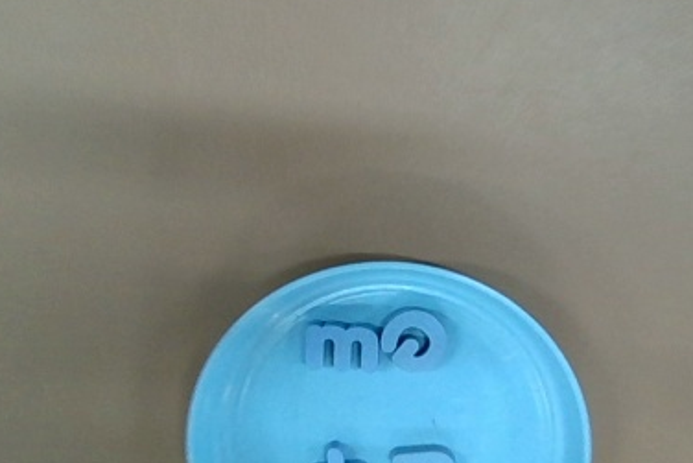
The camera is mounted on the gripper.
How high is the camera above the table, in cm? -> 33.8
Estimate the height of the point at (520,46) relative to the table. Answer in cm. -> 0.0
